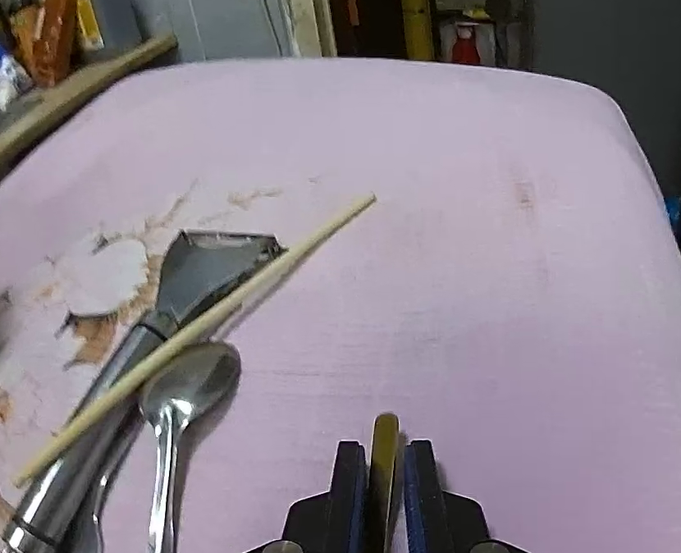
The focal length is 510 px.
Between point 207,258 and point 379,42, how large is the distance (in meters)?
1.295

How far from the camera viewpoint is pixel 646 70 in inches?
35.22

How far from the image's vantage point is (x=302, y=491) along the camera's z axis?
12.9cm

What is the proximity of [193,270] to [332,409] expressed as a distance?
9.7cm

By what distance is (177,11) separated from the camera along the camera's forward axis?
73.6 centimetres

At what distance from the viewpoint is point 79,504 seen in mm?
137

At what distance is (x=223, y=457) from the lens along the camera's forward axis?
0.142 metres

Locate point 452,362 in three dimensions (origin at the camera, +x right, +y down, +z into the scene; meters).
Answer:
(0.035, 0.027, 0.154)

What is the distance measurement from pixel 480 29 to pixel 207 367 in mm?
1631

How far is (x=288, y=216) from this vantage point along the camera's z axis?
9.33 inches

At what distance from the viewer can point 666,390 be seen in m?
0.128

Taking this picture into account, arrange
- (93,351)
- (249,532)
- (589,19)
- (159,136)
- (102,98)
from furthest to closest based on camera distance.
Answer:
(589,19), (102,98), (159,136), (93,351), (249,532)

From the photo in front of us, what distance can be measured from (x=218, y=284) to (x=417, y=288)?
7.9 centimetres

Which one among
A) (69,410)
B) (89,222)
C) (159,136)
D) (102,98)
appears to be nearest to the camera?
(69,410)

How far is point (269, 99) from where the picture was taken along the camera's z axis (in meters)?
0.352

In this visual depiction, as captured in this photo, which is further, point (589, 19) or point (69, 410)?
point (589, 19)

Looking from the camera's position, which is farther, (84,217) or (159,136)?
(159,136)

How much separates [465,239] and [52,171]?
325 millimetres

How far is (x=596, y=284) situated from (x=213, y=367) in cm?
13.8

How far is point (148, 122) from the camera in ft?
1.203

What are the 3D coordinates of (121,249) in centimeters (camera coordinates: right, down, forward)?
(-11.1, -1.6, 24.1)

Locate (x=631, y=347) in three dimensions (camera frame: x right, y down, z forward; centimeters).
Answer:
(9.4, 2.1, 14.3)

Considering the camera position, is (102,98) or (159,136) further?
(102,98)
